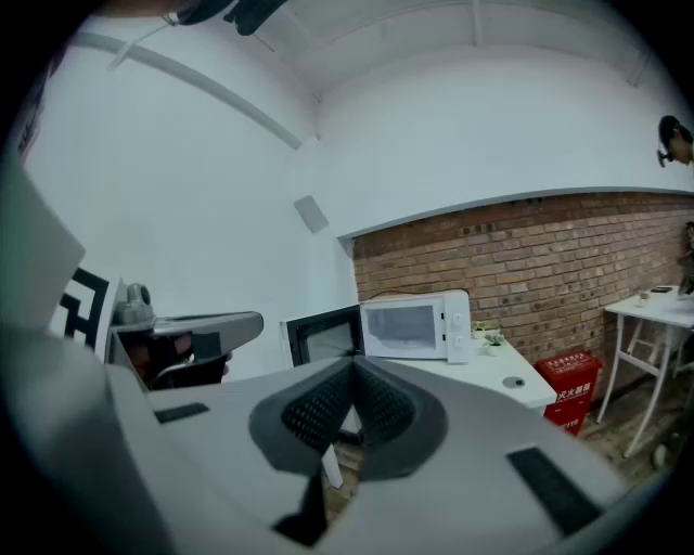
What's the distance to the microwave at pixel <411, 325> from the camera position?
The camera is 84.9 cm from the microwave at pixel <411, 325>.

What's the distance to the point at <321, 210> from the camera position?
The camera is 96.9 cm from the point at <321, 210>.

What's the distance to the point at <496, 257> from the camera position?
The camera is 70.9 cm from the point at <496, 257>.

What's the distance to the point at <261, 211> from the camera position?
The camera is 77.4 cm from the point at <261, 211>.

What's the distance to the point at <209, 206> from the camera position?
The camera is 55.9 cm from the point at <209, 206>.

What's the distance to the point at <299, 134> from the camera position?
The camera is 96.3 cm from the point at <299, 134>.

